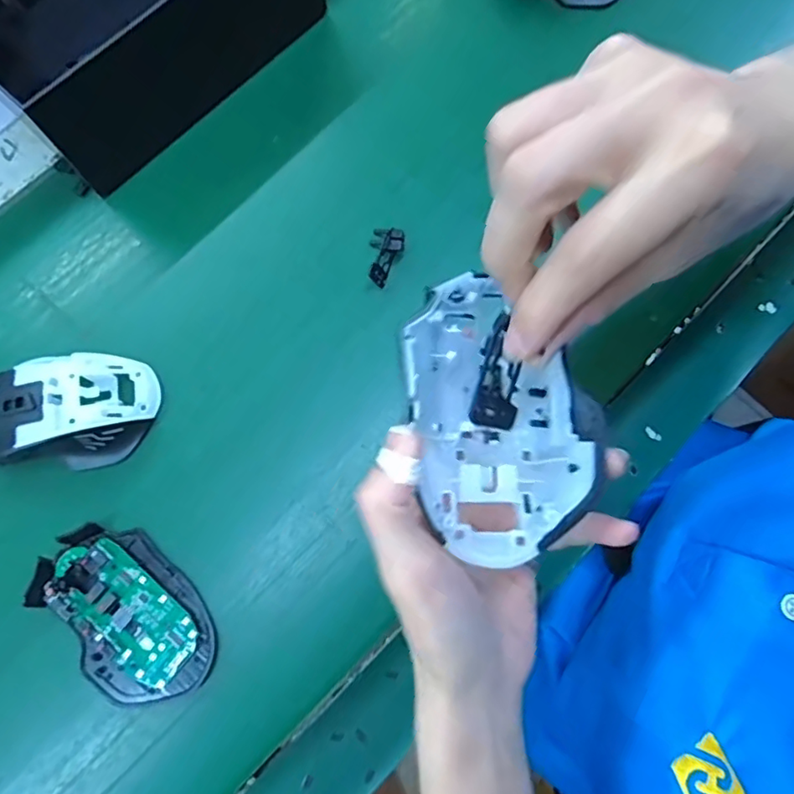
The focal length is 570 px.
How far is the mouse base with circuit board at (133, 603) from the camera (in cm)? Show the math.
Edge pixels: (58, 537), (190, 691)
Actual size ≈ 11.9 cm
Size in the image = √((190 - 58)² + (691 - 537)²) = 203 px
Depth = focal length · actual size / size in the image = 570 · 11.9 / 203 = 33.4 cm
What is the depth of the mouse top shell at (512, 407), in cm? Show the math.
Edge pixels: (474, 271), (506, 569)
Actual size ≈ 12.3 cm
Size in the image = √((506 - 474)² + (569 - 271)²) = 300 px
Depth = focal length · actual size / size in the image = 570 · 12.3 / 300 = 23.4 cm
